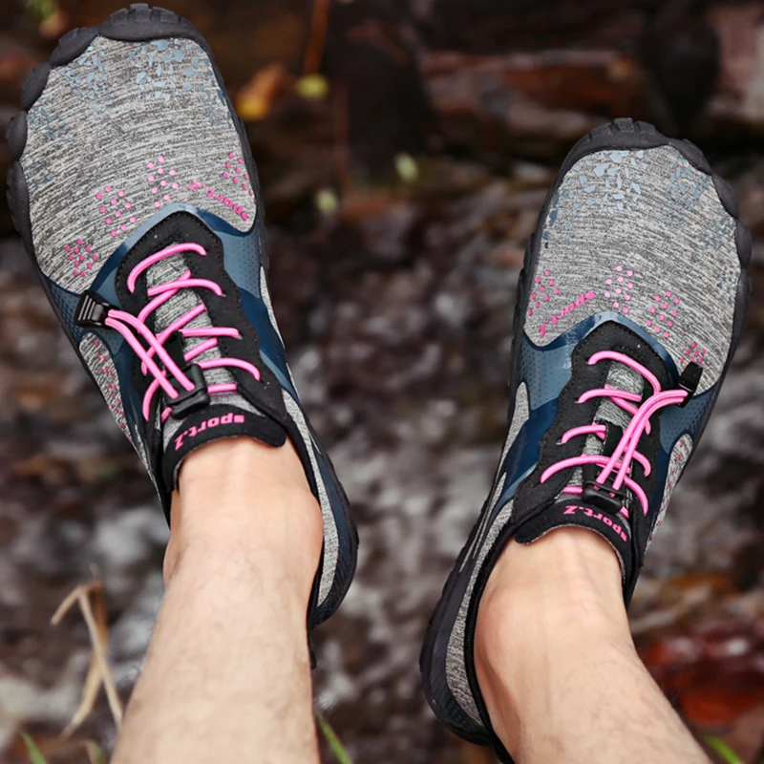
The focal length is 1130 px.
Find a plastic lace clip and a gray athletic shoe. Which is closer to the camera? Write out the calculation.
Plastic lace clip: pixel (189, 395), depth ≈ 42.6 cm
Gray athletic shoe: pixel (602, 372), depth ≈ 47.4 cm
Depths: 42.6 < 47.4
Answer: plastic lace clip
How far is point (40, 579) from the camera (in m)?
0.538
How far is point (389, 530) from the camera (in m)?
0.556
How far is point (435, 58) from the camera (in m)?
0.602
